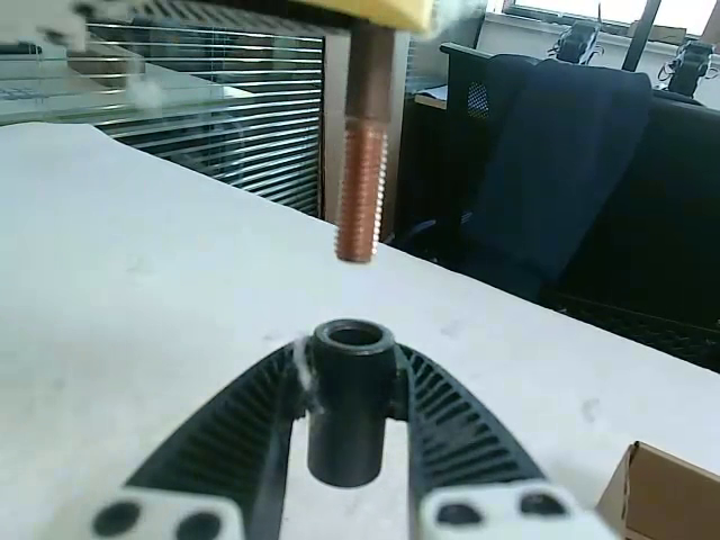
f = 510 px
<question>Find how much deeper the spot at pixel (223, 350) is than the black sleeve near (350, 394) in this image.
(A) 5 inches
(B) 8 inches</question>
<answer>(B)</answer>
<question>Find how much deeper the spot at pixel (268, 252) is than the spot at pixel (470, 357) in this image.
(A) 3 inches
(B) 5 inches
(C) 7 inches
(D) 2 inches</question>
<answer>(A)</answer>
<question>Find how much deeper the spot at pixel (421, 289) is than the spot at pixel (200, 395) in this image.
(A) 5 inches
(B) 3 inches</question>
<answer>(A)</answer>
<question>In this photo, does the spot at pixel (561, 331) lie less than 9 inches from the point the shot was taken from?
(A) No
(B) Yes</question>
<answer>(A)</answer>
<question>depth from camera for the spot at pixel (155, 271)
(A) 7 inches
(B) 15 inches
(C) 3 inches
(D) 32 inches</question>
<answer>(B)</answer>
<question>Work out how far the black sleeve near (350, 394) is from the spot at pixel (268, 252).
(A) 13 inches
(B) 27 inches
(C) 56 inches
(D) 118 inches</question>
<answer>(A)</answer>
